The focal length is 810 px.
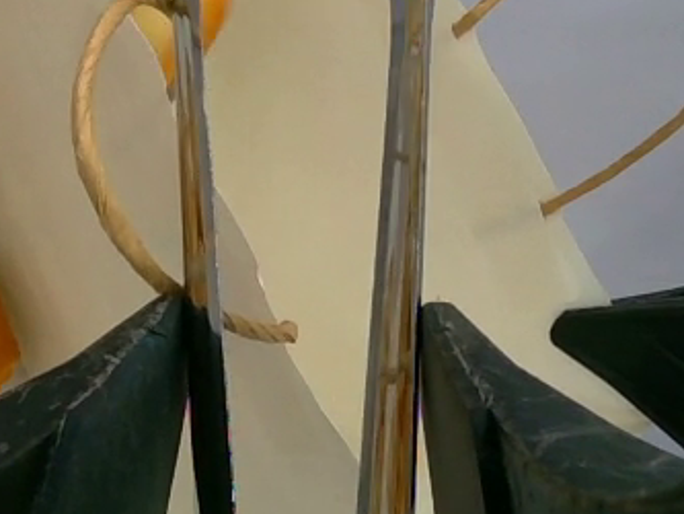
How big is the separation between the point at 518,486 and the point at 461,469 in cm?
3.1

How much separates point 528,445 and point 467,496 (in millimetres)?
19

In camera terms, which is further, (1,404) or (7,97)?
(7,97)

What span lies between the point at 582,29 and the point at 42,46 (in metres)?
0.46

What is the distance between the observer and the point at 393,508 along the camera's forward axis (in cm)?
14.1

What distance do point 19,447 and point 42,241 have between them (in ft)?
0.97

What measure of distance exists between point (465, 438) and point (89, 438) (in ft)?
0.14

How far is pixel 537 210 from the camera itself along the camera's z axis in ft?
1.01

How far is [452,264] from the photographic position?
31.1 centimetres

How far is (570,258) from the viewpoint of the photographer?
30.8 cm

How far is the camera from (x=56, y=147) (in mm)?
311

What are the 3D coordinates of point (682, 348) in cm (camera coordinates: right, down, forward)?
(12.0, 3.2, 28.5)

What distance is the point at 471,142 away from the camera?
308mm

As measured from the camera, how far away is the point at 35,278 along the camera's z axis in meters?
0.38

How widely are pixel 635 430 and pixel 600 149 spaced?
389 millimetres

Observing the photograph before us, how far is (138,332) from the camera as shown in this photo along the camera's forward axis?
0.411 ft

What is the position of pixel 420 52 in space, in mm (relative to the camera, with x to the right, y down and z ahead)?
(16, -41, 161)

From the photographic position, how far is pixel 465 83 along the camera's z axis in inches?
12.04

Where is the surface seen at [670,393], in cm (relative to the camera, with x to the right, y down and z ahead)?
(11.8, 4.9, 29.2)
